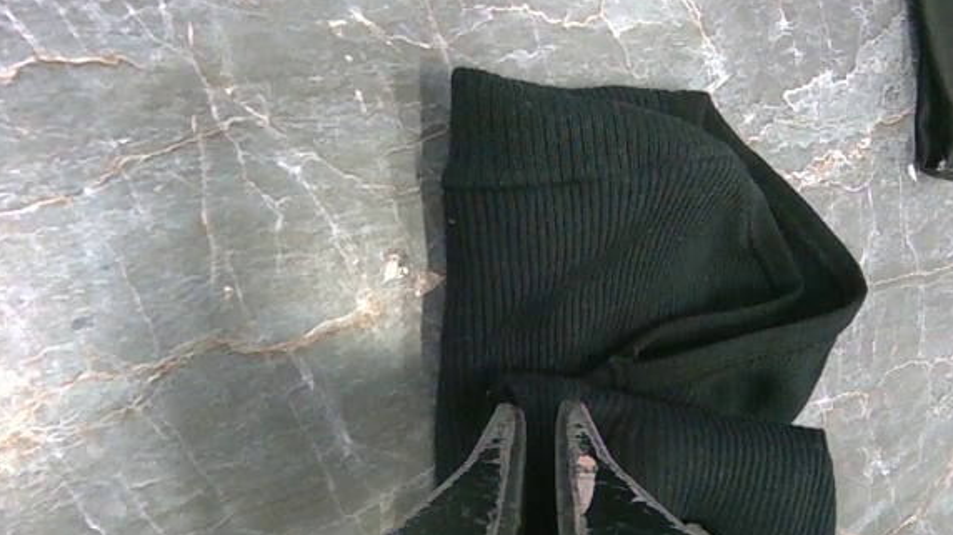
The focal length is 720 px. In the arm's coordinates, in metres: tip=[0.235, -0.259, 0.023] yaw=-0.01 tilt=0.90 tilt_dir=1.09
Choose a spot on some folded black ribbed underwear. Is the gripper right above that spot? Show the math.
Folded black ribbed underwear: at (633, 262)
Spot straight below the gripper: (506, 405)
Error right in the picture ≈ 0.029 m
Error up in the picture ≈ 0.031 m
Picture right, in the arm's axes = (cos(yaw), sin(yaw)) = (cos(-0.01), sin(-0.01)) = (1.000, -0.010)
Picture up, in the arm's axes = (-sin(yaw), cos(yaw)) = (0.010, 1.000)
Move = error right · picture right + error up · picture up = 0.029 · (1.000, -0.010) + 0.031 · (0.010, 1.000) = (0.029, 0.031) m
Target = tip + move = (0.235, -0.259) + (0.029, 0.031) = (0.264, -0.228) m
Distance to move = √(0.029² + 0.031²) = 0.042 m
Lined up (within 0.02 m)? 0.042 ≥ 0.02, so no
